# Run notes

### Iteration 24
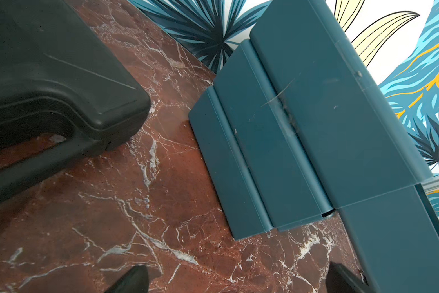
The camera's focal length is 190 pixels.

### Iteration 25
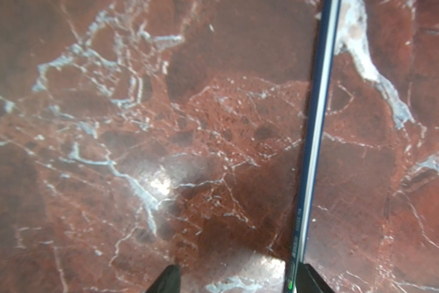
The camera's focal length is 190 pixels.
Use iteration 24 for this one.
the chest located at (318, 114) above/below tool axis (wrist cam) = up: 4.8cm
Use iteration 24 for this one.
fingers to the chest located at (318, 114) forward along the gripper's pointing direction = 11.5cm
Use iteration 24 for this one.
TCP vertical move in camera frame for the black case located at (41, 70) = up
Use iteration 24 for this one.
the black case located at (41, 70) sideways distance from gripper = left: 15.1cm
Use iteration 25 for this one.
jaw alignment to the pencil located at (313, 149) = right: 3.6cm; up: 5.4cm
